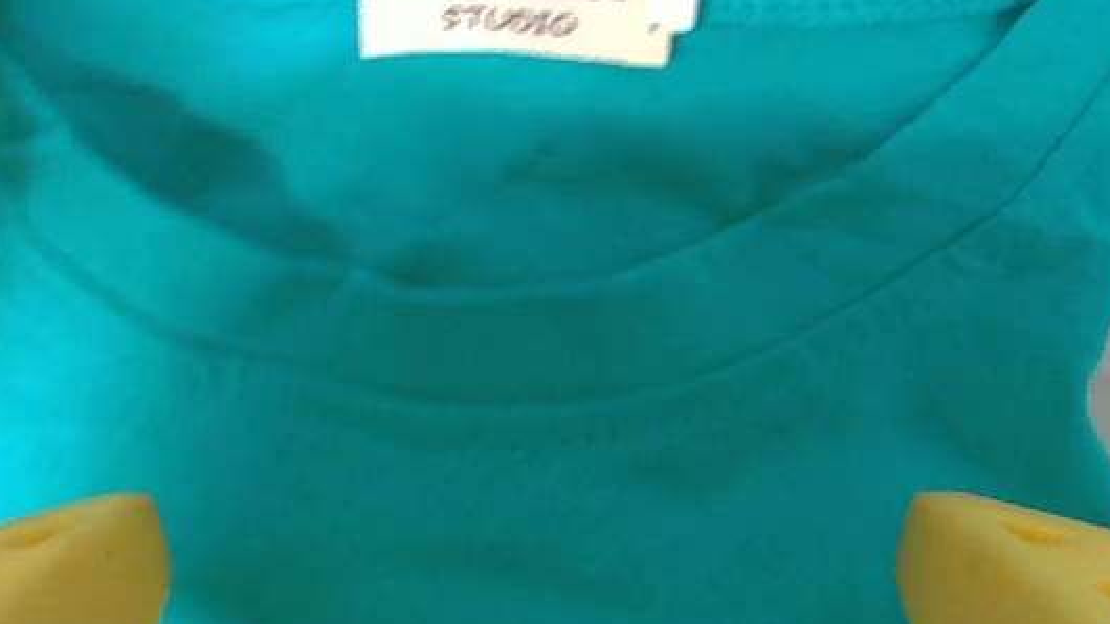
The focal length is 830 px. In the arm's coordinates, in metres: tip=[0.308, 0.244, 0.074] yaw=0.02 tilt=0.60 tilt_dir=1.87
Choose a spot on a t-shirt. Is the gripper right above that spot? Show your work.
T-shirt: at (535, 384)
Spot straight below the gripper: (573, 481)
Error right in the picture ≈ -0.006 m
Error up in the picture ≈ 0.015 m
Picture right, in the arm's axes = (cos(yaw), sin(yaw)) = (cos(0.02), sin(0.02)) = (1.000, 0.020)
Picture up, in the arm's axes = (-sin(yaw), cos(yaw)) = (-0.020, 1.000)
Move = error right * picture right + error up * picture up = -0.006 * (1.000, 0.020) + 0.015 * (-0.020, 1.000) = (-0.006, 0.015) m
New position = tip + move = (0.308, 0.244) + (-0.006, 0.015) = (0.302, 0.259) m
Distance to move = sqrt((-0.006)^2 + 0.015^2) = 0.016 m
Lined up (within 0.02 m)? 0.016 < 0.02, so yes
